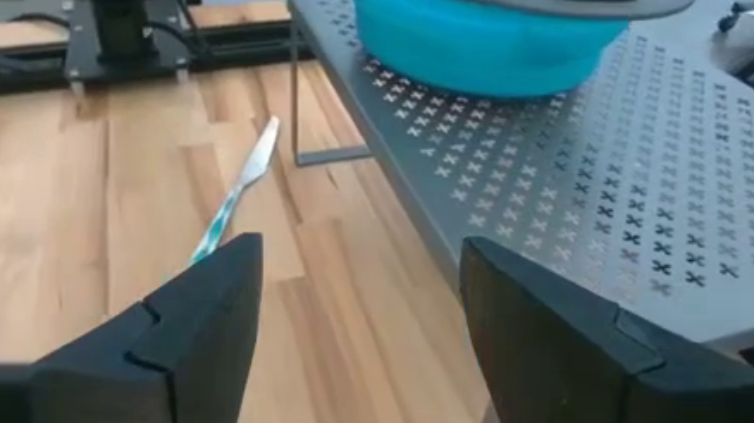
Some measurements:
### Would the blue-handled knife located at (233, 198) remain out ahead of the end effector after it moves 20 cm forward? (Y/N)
Y

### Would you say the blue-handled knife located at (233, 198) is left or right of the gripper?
Left

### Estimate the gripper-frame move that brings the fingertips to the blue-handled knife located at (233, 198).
8.3 cm left, 13.2 cm down, 31.6 cm forward

